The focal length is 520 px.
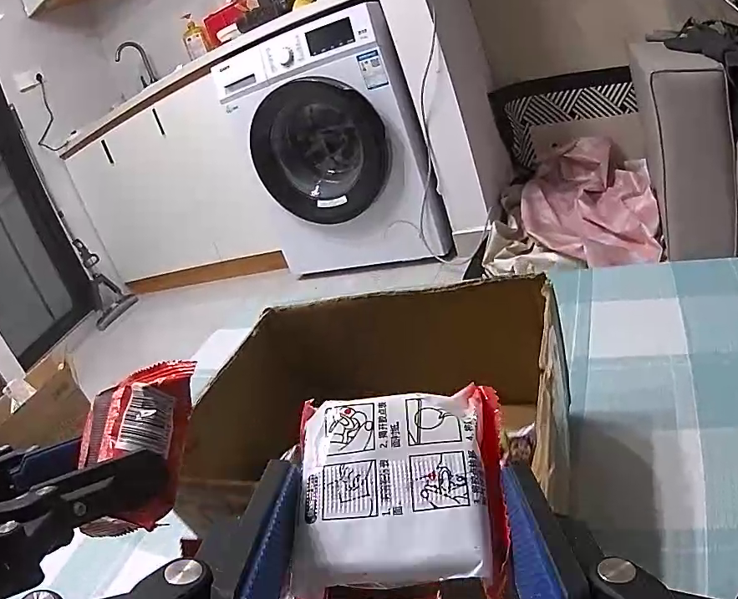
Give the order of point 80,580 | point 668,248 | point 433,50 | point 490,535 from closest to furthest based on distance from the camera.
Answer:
1. point 490,535
2. point 80,580
3. point 668,248
4. point 433,50

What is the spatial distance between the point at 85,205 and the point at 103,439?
8.158ft

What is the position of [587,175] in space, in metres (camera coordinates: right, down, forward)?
(0.747, -0.444, 1.626)

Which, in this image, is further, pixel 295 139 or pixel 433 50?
pixel 295 139

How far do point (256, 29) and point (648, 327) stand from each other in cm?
153.1

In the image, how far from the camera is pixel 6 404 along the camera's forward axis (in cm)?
110.4

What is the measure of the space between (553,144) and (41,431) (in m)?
1.891

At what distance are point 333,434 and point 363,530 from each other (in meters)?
0.025

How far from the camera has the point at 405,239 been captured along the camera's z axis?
1.624 metres

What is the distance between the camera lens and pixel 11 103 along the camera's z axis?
6.084 ft

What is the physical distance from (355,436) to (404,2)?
1.440m

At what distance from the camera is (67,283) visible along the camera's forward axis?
7.208 ft

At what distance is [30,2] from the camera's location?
179.2cm

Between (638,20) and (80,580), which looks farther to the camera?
(638,20)

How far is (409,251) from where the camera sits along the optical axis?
164.4 centimetres

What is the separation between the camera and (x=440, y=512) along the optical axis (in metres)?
0.100

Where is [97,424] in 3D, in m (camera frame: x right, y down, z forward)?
(-0.118, 0.051, 0.194)

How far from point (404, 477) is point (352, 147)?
1.572 meters

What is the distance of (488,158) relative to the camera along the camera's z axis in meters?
1.587

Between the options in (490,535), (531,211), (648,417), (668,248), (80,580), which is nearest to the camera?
(490,535)

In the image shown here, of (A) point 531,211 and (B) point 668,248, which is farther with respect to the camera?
(A) point 531,211

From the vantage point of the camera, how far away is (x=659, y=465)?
241 millimetres

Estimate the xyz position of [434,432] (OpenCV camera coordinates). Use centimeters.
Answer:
(1.5, 3.0, 11.4)
